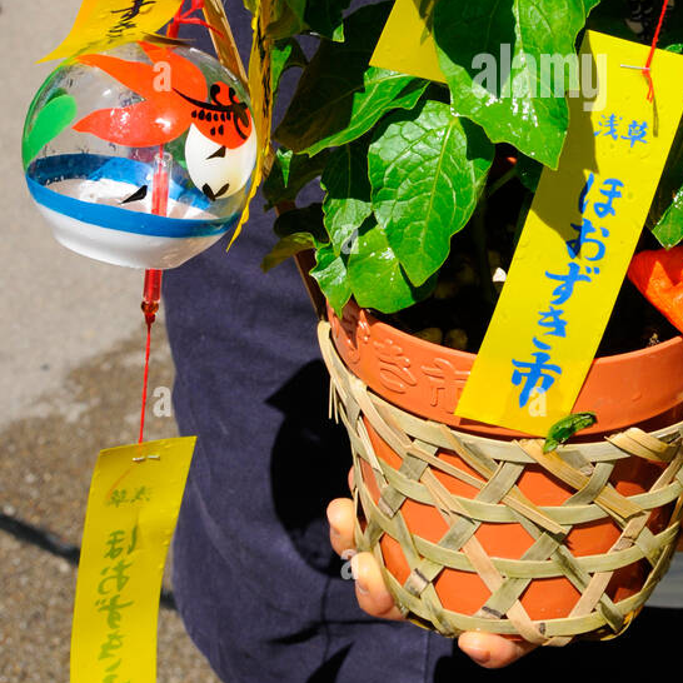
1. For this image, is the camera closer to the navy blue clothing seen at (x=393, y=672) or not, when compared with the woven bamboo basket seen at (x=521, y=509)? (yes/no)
no
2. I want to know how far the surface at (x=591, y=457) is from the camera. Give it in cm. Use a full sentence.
The depth of the surface at (x=591, y=457) is 89.2 centimetres.
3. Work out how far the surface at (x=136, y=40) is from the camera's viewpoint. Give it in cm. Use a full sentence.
The camera is separated from the surface at (x=136, y=40) by 86.5 centimetres.
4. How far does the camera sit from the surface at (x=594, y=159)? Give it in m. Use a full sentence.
The camera sees the surface at (x=594, y=159) at a depth of 0.856 metres.
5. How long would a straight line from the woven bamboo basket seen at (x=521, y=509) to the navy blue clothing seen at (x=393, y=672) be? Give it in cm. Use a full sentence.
The actual distance between the woven bamboo basket seen at (x=521, y=509) and the navy blue clothing seen at (x=393, y=672) is close to 27.7 centimetres.
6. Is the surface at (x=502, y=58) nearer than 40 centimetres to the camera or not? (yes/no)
no
